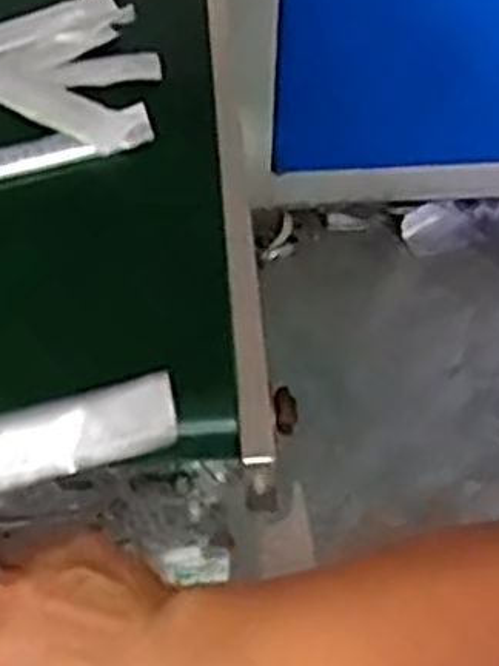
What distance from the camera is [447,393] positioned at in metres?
1.029

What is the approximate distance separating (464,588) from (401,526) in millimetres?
610

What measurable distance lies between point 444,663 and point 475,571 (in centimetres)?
3.5

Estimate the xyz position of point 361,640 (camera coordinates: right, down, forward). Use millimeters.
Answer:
(40, 109, 390)

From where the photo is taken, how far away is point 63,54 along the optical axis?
23.30 inches

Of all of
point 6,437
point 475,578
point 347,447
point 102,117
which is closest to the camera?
point 475,578

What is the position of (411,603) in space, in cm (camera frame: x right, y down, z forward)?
(5.7, 9.4, 38.2)

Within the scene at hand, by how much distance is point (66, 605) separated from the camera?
1.427ft

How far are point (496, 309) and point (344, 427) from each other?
0.225m

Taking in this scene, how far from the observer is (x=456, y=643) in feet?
1.229

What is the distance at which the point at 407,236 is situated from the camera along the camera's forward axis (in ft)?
3.722

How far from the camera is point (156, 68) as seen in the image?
0.591 meters

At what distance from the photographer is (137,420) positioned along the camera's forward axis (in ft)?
1.537

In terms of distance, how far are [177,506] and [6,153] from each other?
0.219m

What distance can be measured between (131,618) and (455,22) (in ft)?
2.161

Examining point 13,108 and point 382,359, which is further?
point 382,359

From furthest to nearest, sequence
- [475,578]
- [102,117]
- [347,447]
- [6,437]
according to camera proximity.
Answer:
[347,447], [102,117], [6,437], [475,578]

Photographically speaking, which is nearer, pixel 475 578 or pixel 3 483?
pixel 475 578

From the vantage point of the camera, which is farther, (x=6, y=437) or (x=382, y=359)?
(x=382, y=359)

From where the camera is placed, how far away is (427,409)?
1.018 m

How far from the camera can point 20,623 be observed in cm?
43.6

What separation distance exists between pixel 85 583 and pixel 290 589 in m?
0.090

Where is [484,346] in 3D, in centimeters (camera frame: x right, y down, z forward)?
(23.6, 1.1, 106.3)
